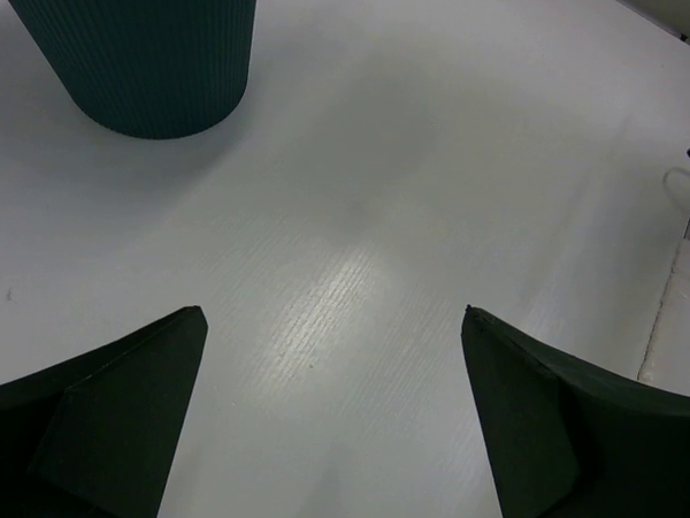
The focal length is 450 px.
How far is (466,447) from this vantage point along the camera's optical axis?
1.139ft

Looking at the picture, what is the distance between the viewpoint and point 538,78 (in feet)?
1.732

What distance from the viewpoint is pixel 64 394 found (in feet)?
0.259

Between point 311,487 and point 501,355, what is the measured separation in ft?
0.840

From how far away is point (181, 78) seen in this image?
34.4 centimetres

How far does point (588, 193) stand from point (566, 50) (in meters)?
0.212

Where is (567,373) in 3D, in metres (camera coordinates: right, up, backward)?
(0.044, -0.022, -0.087)

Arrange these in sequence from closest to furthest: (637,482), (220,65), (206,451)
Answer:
(637,482), (206,451), (220,65)

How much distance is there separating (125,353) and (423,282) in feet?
1.043

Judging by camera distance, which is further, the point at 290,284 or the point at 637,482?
the point at 290,284

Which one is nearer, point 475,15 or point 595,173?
point 595,173

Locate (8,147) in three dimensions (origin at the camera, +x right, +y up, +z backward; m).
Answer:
(-0.280, 0.092, -0.375)

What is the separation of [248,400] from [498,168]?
0.329 meters

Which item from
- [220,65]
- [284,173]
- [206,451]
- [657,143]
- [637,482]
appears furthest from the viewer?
[657,143]

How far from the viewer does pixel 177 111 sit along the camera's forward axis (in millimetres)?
377

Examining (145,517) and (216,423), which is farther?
(216,423)

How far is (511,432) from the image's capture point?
0.105 metres

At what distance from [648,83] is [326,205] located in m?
0.464

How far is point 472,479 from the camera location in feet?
1.111

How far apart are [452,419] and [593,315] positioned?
0.577ft

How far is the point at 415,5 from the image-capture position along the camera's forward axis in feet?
1.761

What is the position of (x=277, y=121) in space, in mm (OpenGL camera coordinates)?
(-65, 132, -434)

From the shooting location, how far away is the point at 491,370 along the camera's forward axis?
0.390 feet
